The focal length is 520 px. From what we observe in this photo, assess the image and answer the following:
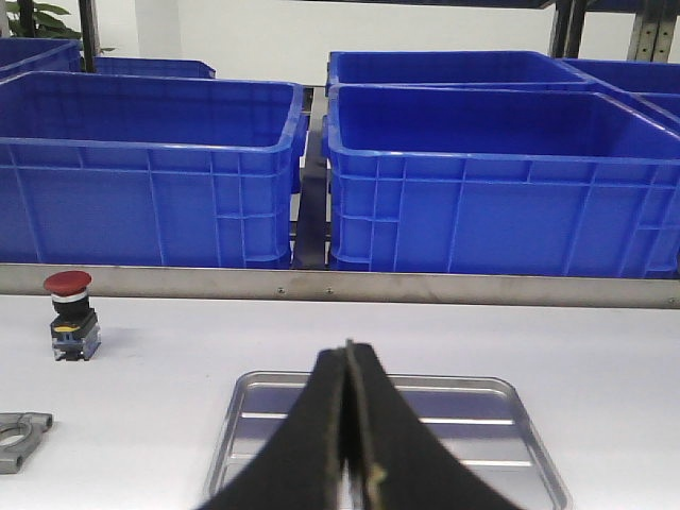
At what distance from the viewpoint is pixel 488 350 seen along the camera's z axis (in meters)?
0.52

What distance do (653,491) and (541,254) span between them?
0.963ft

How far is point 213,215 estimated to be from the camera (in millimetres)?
576

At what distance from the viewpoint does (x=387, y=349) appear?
0.52 m

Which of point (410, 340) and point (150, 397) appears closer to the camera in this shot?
point (150, 397)

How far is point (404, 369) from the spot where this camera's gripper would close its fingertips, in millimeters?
384

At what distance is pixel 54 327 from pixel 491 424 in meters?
0.38

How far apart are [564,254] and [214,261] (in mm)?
404

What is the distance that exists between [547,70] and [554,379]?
2.334ft

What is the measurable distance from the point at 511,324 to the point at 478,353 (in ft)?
0.26

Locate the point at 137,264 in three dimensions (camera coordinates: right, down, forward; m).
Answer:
(-0.231, 0.024, 0.609)

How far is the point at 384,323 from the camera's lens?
22.14 inches

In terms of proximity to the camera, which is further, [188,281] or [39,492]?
[188,281]

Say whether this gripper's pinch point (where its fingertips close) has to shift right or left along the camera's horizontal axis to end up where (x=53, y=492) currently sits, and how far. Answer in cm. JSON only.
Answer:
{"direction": "left", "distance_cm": 18.7}

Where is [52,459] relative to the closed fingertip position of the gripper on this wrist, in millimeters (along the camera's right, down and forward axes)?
(-202, 120, 253)

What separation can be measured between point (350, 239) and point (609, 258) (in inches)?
11.78

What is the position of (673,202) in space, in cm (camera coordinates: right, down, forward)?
(36.2, -4.4, 56.8)

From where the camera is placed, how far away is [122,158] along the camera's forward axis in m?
0.54

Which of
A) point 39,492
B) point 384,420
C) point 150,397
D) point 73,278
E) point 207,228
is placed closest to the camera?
point 384,420

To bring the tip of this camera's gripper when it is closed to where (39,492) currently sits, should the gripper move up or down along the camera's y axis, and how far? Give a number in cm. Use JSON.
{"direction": "down", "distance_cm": 13.0}

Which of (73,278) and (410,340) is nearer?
(73,278)

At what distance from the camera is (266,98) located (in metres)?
0.81

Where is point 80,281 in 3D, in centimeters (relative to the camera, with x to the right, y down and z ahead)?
(-22.7, 3.4, 46.7)

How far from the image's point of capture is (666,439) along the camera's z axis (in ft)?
1.33

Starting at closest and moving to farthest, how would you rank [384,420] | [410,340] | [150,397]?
1. [384,420]
2. [150,397]
3. [410,340]

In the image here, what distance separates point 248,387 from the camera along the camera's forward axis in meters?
0.45

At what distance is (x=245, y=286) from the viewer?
0.61 m
